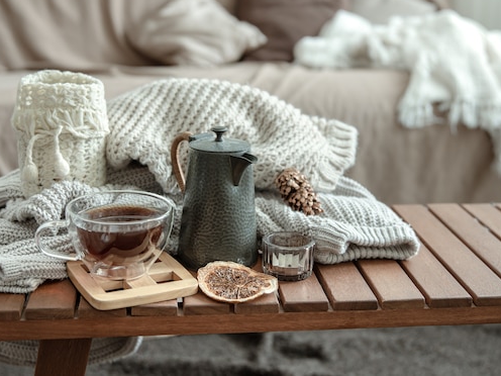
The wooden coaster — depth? Roughly 1.49 m.
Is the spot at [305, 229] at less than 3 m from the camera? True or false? True.
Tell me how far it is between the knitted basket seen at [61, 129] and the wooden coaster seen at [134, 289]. Roughly 0.26 m.
